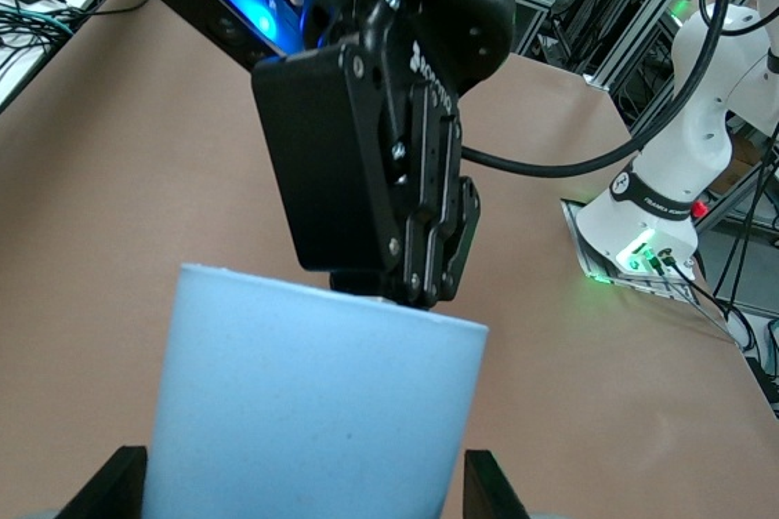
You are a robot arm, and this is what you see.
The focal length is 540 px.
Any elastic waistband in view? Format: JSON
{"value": false}

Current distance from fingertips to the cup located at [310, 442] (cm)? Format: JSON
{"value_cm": 4.7}

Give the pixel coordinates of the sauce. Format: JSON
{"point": null}

